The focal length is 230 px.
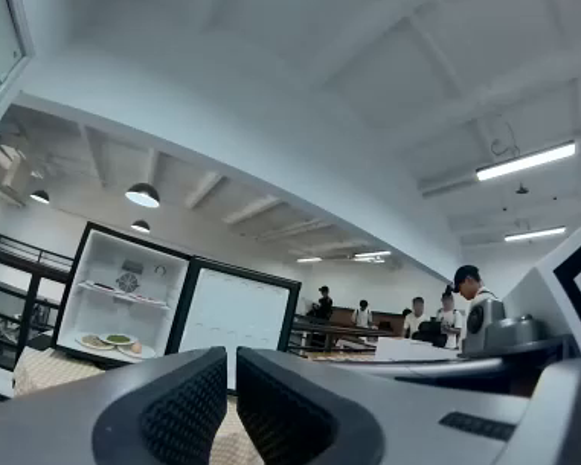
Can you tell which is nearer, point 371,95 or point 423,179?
point 371,95

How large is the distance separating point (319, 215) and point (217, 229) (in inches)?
134.15

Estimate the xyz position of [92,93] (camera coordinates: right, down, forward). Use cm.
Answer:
(-146.6, -112.0, 119.3)

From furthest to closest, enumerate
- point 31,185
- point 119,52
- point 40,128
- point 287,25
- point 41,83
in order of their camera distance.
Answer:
point 31,185 → point 40,128 → point 287,25 → point 119,52 → point 41,83

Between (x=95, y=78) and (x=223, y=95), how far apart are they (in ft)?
3.827

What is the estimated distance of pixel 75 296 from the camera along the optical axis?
0.558 meters

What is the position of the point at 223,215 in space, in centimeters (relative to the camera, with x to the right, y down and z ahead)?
(-157.5, -40.4, 529.6)

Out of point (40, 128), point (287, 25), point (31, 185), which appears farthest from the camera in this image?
point (31, 185)

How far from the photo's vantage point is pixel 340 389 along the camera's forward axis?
7.1 centimetres

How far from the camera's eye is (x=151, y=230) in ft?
14.731

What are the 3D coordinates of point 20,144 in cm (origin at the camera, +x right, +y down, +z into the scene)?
(-513.1, -183.6, 238.9)

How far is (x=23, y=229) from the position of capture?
2926 mm

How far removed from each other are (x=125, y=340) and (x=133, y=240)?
397 mm

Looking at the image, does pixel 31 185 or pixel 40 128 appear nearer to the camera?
pixel 40 128

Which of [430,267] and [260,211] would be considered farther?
[260,211]

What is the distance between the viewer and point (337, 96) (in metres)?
2.758

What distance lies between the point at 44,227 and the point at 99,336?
5372 millimetres

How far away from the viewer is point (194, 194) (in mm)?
4825

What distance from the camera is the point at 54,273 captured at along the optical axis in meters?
0.940

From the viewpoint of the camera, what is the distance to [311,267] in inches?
217.66

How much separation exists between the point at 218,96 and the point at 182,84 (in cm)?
36.1

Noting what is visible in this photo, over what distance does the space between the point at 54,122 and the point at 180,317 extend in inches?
187.47

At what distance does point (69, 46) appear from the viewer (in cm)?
107.2
